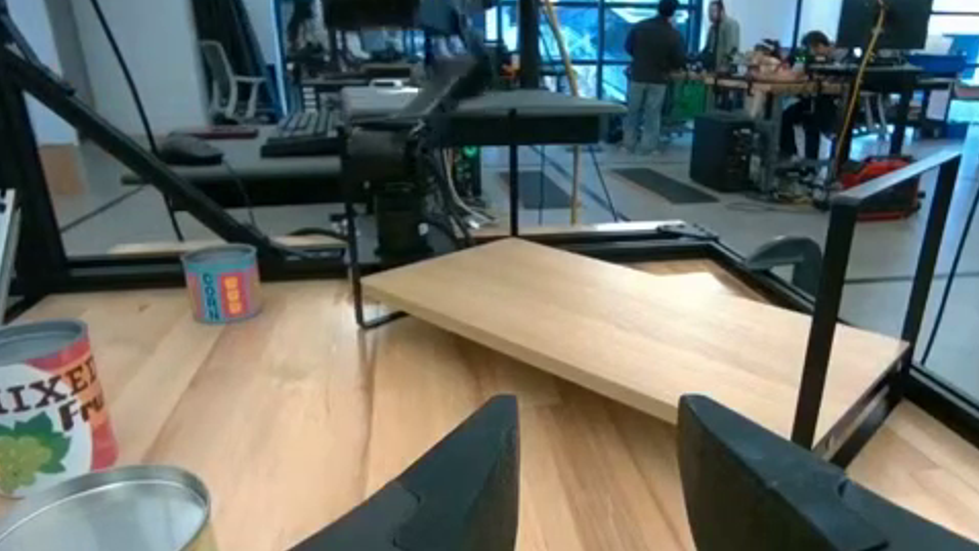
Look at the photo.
In gripper-forward terms, how far away is the can at (23, 365) from the tips? Report lengths in inches. Tell me briefly. Estimated 8.9 inches.
Sideways distance, fingertips to the can at (23, 365)? Report lengths in inches. Tell me briefly. Estimate: 11.4 inches to the left.
